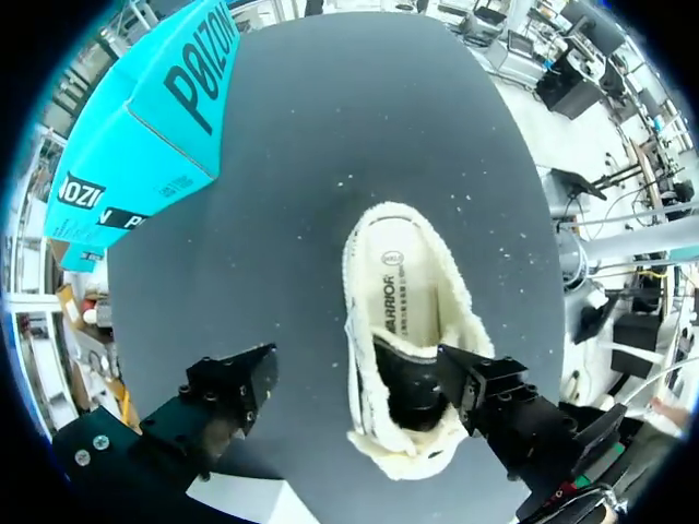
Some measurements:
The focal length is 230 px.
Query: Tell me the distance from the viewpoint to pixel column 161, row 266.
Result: The depth is 20.7 centimetres.
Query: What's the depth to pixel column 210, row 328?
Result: About 20.5 centimetres.
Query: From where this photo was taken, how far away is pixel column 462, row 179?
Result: Its depth is about 22.3 centimetres.
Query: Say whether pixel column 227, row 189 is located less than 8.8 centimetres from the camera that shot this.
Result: no
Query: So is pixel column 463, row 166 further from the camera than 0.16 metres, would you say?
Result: yes
